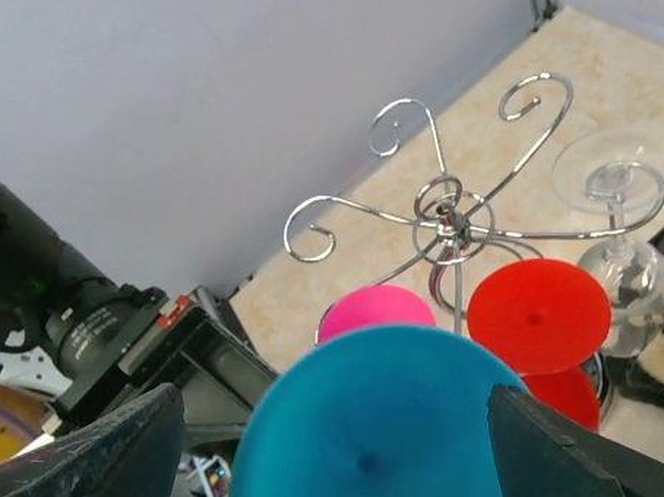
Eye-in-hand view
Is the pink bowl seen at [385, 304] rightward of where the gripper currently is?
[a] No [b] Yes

b

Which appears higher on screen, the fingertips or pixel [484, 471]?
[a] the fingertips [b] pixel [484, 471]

a

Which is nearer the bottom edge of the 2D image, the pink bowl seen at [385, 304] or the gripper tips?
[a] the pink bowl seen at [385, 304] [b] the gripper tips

b

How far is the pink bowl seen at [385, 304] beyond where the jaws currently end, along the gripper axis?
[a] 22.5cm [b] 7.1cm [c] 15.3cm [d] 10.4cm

c

